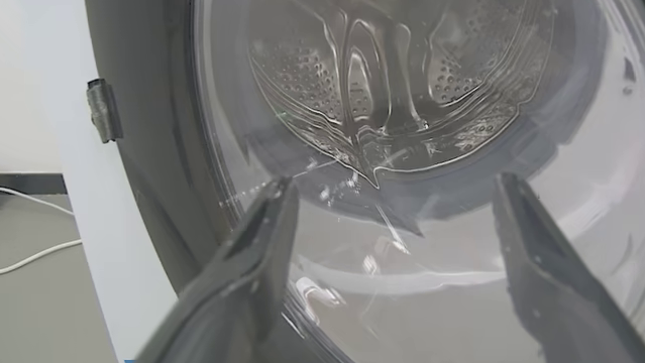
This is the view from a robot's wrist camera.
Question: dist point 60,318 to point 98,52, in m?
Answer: 0.633m

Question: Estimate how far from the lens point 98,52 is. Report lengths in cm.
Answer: 37.1cm

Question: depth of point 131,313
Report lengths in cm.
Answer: 54.6cm

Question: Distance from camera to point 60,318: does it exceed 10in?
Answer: Yes

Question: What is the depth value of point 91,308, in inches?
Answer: 34.4in

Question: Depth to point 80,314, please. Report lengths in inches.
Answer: 34.2in

